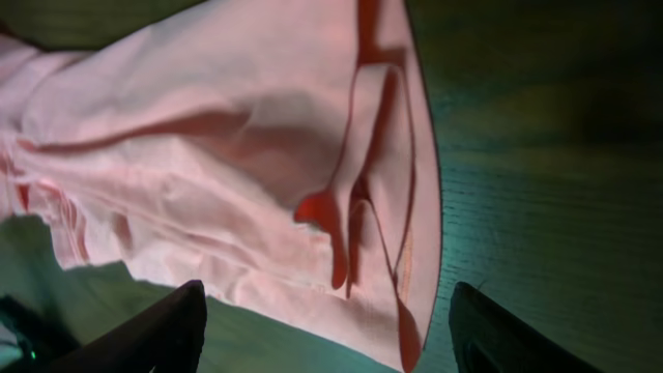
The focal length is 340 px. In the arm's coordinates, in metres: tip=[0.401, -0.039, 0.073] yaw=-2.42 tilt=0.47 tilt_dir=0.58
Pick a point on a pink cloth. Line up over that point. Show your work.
Pink cloth: at (218, 146)
Where the gripper would land: (405, 204)
Error right in the picture: about -0.100 m
Error up in the picture: about 0.021 m
Picture right, in the arm's axes = (cos(yaw), sin(yaw)) = (cos(-2.42), sin(-2.42)) = (-0.751, -0.661)
Picture up, in the arm's axes = (-sin(yaw), cos(yaw)) = (0.661, -0.751)
Move = error right * picture right + error up * picture up = -0.100 * (-0.751, -0.661) + 0.021 * (0.661, -0.751) = (0.089, 0.050) m
New position = tip + move = (0.401, -0.039) + (0.089, 0.050) = (0.490, 0.011) m
Length of the move = sqrt(0.089^2 + 0.050^2) = 0.102 m
Already lined up (within 0.02 m)? 0.102 >= 0.02, so no
